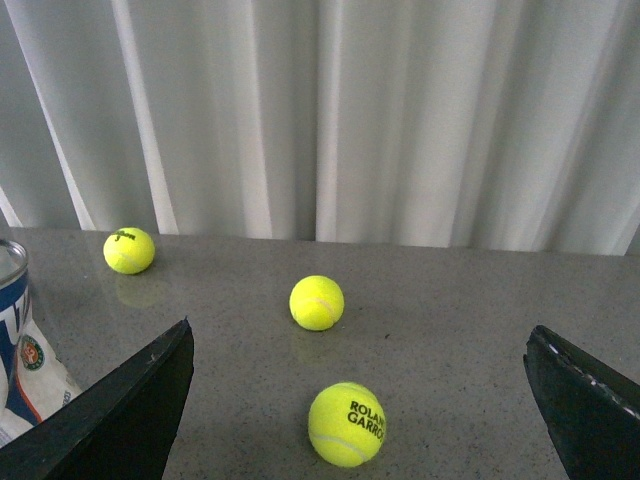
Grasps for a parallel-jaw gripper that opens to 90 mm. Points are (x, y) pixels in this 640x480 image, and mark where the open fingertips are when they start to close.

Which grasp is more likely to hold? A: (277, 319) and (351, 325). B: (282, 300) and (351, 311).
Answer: B

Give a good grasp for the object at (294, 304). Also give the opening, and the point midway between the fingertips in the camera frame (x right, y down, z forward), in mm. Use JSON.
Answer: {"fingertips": [[284, 305], [349, 305]], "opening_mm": 81, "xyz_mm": [-5, 75, 493]}

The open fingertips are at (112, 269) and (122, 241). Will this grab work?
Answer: Yes

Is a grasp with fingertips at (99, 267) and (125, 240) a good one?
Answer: Yes

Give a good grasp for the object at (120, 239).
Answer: [[97, 256], [160, 249]]

